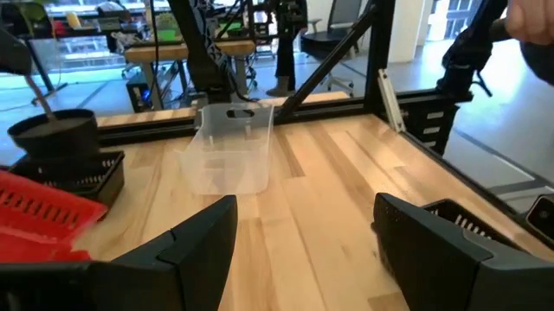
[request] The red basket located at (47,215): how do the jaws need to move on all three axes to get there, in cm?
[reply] 21.2 left, 7.3 down, 11.1 forward
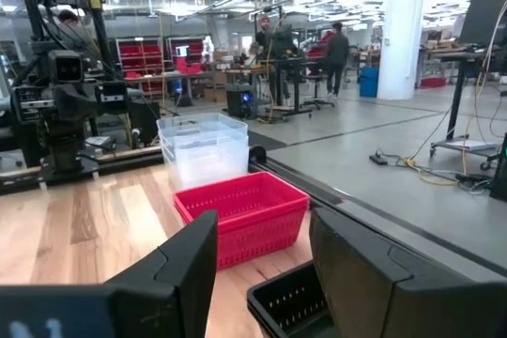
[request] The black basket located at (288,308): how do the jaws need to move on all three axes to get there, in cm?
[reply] 3.6 right, 15.0 down, 11.3 forward
